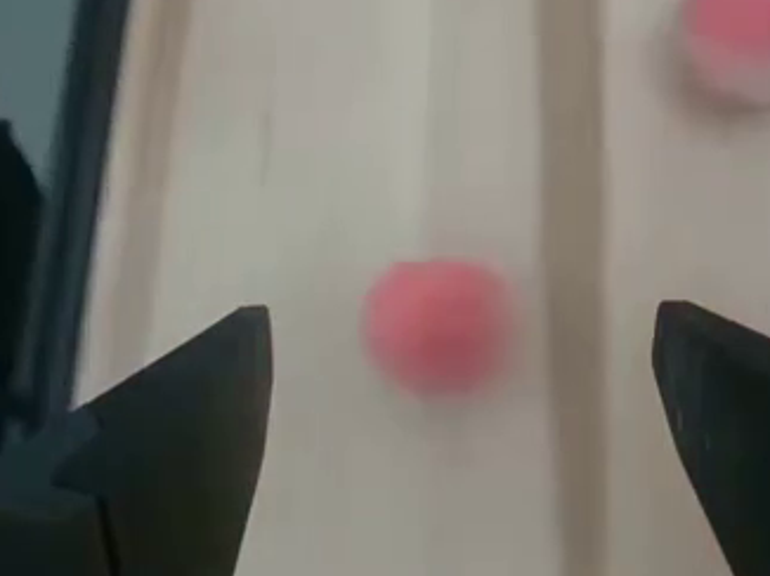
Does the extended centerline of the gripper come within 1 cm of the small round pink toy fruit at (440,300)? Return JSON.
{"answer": false}
